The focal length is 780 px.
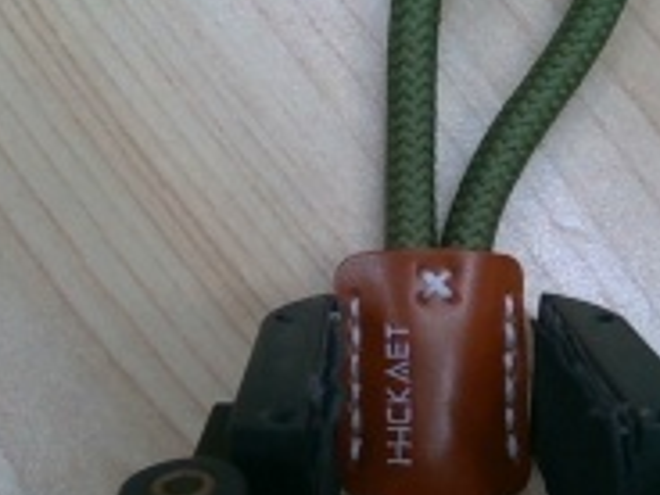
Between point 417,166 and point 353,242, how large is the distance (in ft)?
0.065

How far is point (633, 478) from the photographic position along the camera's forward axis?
6.8 centimetres

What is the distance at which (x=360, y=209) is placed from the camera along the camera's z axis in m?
0.115

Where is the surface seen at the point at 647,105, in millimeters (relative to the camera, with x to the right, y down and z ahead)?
(47, -21, 115)

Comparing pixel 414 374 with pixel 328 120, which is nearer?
pixel 414 374

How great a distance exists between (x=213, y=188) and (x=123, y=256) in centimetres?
1.6

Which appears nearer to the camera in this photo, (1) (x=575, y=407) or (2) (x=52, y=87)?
(1) (x=575, y=407)

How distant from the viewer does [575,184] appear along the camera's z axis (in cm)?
11.3

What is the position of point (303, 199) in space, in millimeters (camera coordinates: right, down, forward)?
(-4, -7, 116)

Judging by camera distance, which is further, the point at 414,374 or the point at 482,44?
the point at 482,44

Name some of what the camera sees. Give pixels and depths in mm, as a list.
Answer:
- keychain (435,399): 84 mm

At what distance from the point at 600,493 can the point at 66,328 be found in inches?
3.06

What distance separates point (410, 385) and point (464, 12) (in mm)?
62

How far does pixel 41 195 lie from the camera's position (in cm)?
11.8

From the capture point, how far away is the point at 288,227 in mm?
115

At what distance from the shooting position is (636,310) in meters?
0.109

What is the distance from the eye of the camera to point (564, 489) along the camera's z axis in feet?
0.268

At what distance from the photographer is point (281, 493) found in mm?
71
